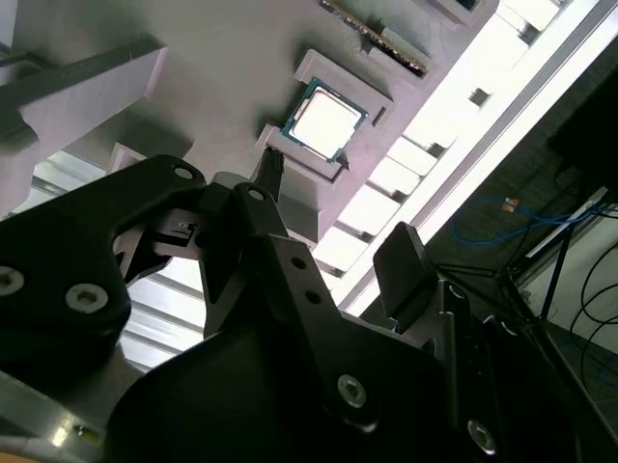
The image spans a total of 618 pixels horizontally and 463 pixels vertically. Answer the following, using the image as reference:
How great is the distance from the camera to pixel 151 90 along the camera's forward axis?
224mm

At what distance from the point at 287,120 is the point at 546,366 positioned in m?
0.182

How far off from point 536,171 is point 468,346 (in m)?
1.275

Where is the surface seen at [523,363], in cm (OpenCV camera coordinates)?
(5.8, 3.6, 10.2)

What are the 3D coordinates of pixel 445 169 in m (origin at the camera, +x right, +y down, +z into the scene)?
(0.093, -0.040, 0.257)

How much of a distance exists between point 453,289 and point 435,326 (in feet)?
0.068

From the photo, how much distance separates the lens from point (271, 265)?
8.8 cm

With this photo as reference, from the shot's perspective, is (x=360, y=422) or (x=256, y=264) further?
(x=256, y=264)

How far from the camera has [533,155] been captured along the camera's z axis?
1.136 m

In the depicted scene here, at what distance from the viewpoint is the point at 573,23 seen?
0.683 feet

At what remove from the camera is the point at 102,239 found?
7.6 cm

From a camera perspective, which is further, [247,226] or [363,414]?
[247,226]

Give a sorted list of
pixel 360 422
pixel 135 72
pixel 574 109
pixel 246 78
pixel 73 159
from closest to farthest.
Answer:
1. pixel 360 422
2. pixel 135 72
3. pixel 246 78
4. pixel 73 159
5. pixel 574 109

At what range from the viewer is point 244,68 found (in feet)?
0.712

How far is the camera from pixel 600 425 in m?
0.091

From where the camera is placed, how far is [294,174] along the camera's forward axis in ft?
0.827

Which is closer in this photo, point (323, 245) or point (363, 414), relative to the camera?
point (363, 414)

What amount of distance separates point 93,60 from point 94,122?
2.6 cm

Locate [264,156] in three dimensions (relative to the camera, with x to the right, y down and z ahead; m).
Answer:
(-0.017, -0.028, 0.150)

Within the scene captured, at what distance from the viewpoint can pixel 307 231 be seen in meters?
0.240

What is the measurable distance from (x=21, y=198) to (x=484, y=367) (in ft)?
0.454

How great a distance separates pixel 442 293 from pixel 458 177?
16.4 centimetres

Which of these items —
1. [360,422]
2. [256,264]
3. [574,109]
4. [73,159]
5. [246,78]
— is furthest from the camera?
[574,109]
